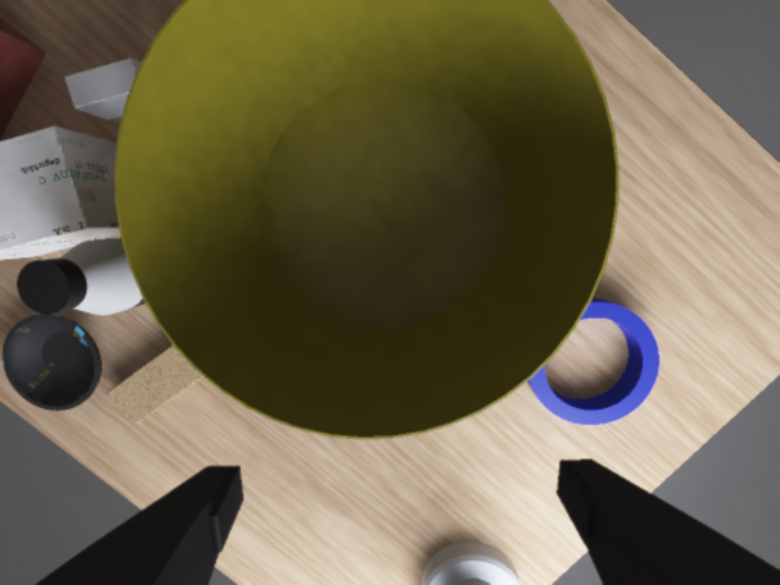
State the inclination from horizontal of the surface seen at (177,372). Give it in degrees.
~0°
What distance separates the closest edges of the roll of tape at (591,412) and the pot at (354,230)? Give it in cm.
~4.4 cm
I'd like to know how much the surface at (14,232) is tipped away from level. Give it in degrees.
~0°
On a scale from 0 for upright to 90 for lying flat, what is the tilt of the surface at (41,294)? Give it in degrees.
~90°
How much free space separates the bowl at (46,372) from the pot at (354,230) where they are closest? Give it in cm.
~14.9 cm
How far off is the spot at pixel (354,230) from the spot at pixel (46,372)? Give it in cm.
~30.5 cm
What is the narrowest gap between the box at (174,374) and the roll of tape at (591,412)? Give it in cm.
~25.8 cm
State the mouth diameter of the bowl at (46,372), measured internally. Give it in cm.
~7.7 cm
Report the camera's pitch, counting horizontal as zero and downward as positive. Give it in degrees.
~80°
